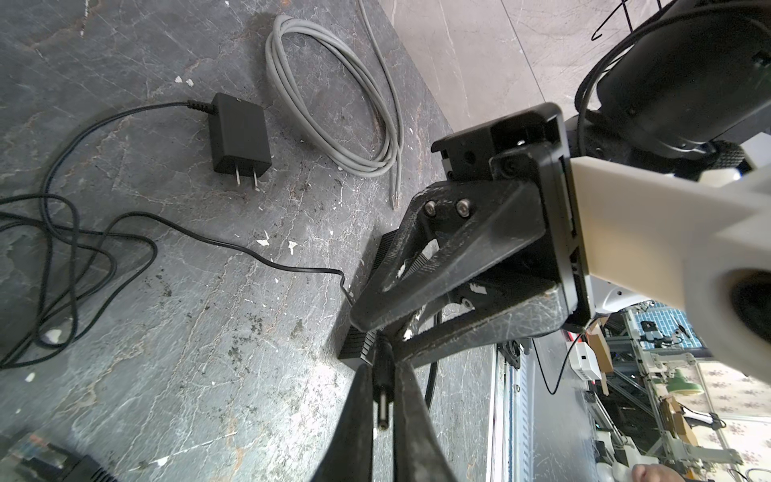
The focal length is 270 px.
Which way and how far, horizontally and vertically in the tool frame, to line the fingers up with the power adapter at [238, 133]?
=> 0.105 m to the left; 0.057 m up
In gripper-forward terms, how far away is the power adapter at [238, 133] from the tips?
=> 0.147 m
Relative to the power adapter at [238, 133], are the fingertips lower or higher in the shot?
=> lower
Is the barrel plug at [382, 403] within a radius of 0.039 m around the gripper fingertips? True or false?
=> true
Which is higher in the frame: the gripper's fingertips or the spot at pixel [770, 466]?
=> the gripper's fingertips
